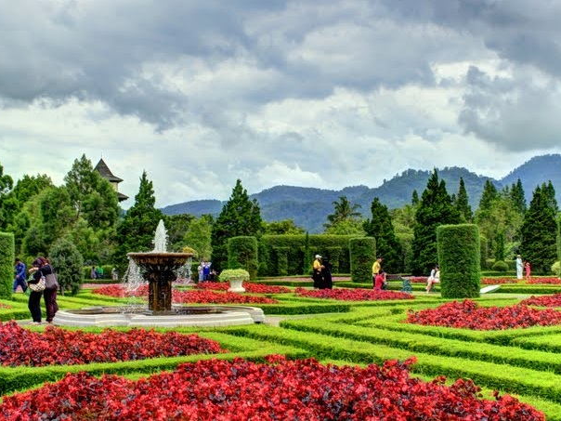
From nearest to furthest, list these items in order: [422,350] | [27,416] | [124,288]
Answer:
[27,416] < [422,350] < [124,288]

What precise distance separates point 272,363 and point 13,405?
2674 mm

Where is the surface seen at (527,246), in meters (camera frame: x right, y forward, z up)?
(16.59, 41.05, -2.44)

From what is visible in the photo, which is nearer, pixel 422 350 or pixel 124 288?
pixel 422 350

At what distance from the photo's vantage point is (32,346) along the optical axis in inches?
339

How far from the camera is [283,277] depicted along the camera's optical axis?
4159 cm

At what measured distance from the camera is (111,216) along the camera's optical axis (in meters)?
45.2

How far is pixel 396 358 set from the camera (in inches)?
320

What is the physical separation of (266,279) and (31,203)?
884 inches

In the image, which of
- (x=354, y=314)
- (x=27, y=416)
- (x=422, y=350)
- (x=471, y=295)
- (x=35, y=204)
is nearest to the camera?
(x=27, y=416)

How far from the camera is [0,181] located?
40.0 metres

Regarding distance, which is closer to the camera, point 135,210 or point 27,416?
point 27,416

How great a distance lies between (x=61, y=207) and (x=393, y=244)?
2245cm

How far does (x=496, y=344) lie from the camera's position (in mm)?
9448

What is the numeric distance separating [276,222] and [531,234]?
3453 cm

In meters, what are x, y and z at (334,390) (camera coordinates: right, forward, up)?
(0.46, 5.28, -1.53)

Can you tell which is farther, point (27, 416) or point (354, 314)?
point (354, 314)

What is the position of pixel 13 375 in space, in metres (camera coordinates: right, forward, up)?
(-3.07, 7.36, -1.90)

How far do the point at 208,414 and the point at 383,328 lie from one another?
702 centimetres

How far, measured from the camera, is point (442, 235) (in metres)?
19.1

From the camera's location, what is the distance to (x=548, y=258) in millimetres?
40265

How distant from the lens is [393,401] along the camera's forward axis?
5010 mm

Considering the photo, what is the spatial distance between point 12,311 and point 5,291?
6427 millimetres
